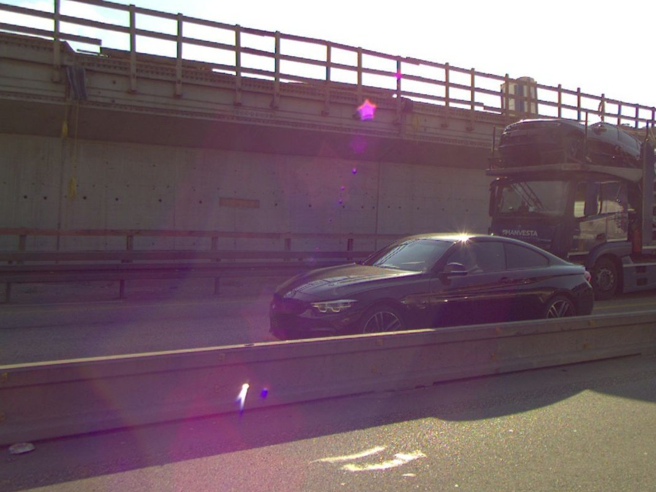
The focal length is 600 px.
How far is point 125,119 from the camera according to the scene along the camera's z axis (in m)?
14.8

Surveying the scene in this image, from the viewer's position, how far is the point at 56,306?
1006 centimetres

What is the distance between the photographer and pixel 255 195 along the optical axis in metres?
17.4

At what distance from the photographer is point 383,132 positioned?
18379mm

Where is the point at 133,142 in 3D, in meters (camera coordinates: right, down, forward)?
(-5.08, -2.59, 15.62)

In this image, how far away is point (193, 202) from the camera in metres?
16.5

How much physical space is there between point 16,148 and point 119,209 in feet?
8.93

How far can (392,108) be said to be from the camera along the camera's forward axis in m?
18.2

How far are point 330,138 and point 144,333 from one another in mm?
11179

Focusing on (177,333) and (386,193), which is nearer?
(177,333)

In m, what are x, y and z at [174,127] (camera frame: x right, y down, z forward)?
(-4.01, -2.98, 15.60)

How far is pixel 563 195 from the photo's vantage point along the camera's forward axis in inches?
598

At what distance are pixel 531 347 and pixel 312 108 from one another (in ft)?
38.6

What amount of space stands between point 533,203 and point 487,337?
25.8ft

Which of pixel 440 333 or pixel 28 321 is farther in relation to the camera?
pixel 28 321

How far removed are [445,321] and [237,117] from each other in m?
11.2

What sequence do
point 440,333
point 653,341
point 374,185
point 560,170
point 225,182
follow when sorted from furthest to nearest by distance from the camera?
point 374,185
point 225,182
point 560,170
point 653,341
point 440,333

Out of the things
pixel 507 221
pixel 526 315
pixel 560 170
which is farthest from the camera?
pixel 507 221

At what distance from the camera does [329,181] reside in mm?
18694

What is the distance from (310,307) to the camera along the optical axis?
276 inches

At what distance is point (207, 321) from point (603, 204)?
9.18 meters

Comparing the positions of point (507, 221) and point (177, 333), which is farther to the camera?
point (507, 221)

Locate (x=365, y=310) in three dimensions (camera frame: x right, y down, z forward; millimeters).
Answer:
(405, 662, 6492)
